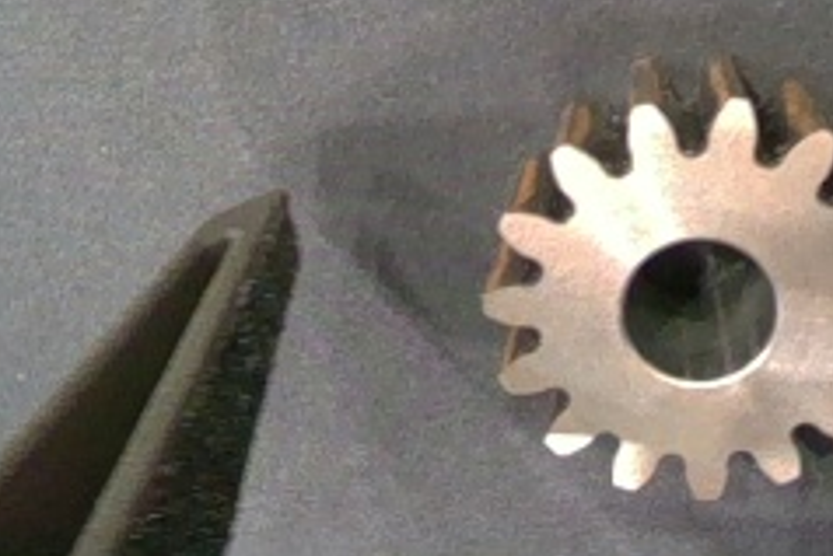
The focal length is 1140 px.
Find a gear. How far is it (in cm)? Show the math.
Pixel: (701, 274)
Edges: (567, 109), (797, 427)
Apparent span = sqrt((797 - 567)^2 + (427 - 109)^2) = 392 px
Real span: about 4.0 cm
Depth = focal length * real span / apparent span = 1140 * 4.0 / 392 = 11.6 cm
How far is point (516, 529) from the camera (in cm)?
15.2
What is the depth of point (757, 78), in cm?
12.8
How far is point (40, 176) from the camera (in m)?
0.136
